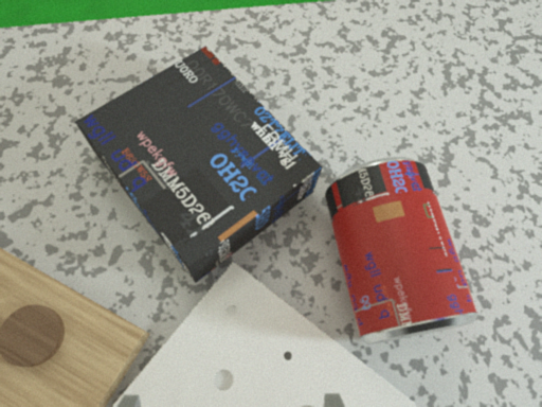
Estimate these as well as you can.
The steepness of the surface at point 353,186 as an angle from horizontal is 44 degrees.
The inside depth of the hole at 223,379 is 0.3 centimetres.
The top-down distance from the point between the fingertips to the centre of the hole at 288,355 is 4.0 centimetres.
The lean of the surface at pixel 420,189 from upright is 66 degrees.
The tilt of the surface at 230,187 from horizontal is 0 degrees.
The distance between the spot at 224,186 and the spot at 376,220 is 10.4 centimetres.
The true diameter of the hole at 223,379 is 1.3 centimetres.
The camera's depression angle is 67 degrees.
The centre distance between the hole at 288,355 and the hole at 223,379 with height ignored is 4.5 centimetres.
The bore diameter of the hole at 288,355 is 0.6 centimetres.
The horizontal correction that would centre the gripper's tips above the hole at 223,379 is 1.2 centimetres.
